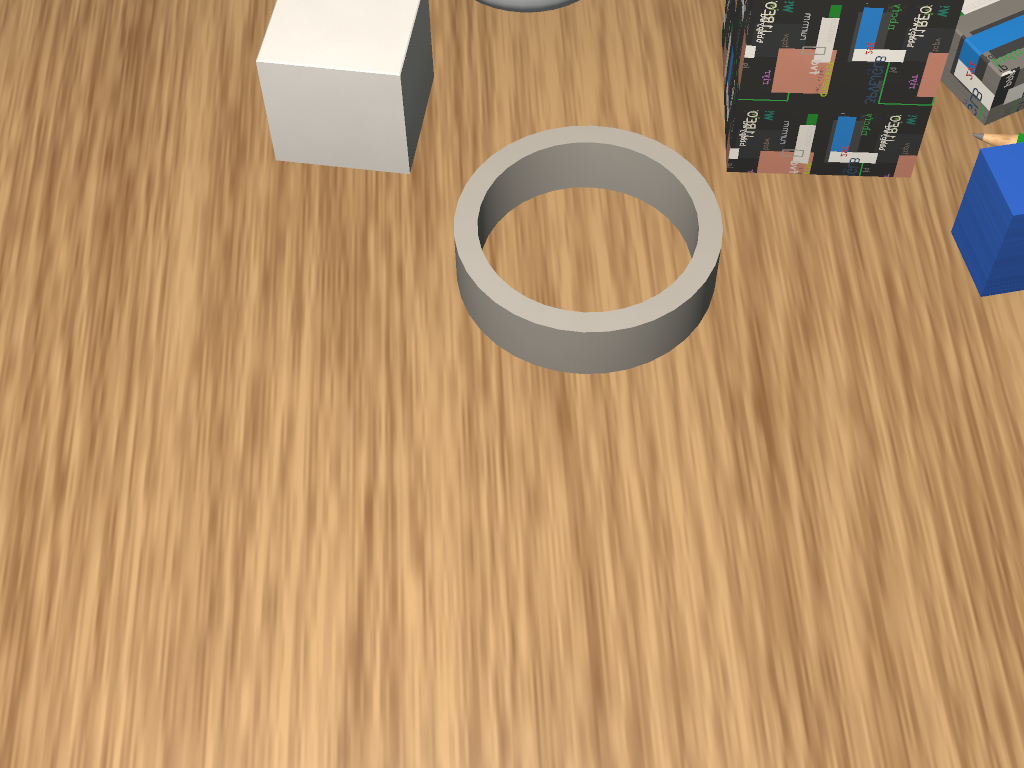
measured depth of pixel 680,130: 58 cm
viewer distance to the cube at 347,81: 53 cm
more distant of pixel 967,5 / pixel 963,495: Pixel 967,5
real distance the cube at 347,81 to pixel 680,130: 13 cm
